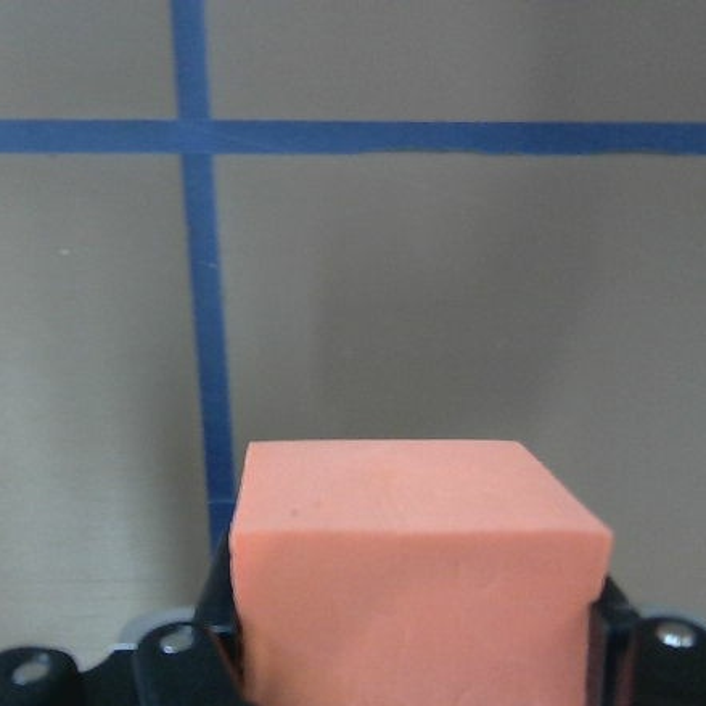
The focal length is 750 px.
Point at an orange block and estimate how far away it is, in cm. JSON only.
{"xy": [417, 579], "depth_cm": 11.8}
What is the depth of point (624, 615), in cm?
11.7
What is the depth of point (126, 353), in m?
0.245
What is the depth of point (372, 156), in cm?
23.4
